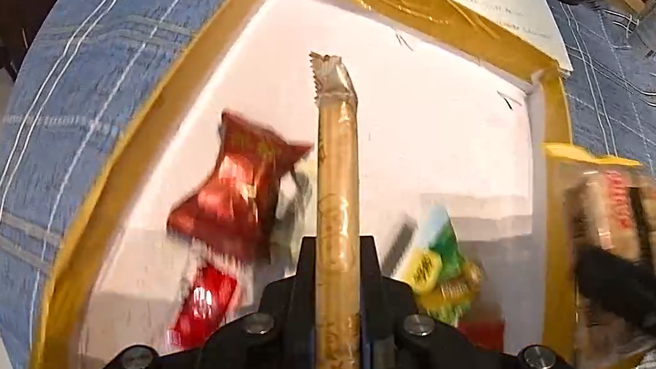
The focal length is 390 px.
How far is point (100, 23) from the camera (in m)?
0.251
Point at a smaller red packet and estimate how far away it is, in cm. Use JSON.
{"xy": [205, 304], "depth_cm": 14.7}
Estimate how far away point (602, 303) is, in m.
0.102
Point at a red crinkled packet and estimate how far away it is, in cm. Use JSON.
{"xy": [237, 190], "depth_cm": 16.6}
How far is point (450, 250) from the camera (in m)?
0.167
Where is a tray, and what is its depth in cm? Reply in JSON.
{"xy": [148, 126], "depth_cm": 16.3}
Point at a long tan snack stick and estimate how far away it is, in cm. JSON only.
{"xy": [337, 177], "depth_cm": 9.0}
